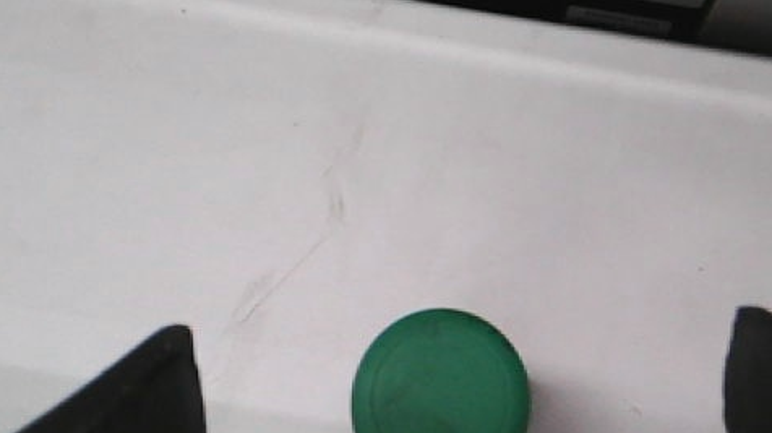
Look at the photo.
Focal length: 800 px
fingertips—the green button distance? In inches, please. No need to be exact.

approx. 2 in

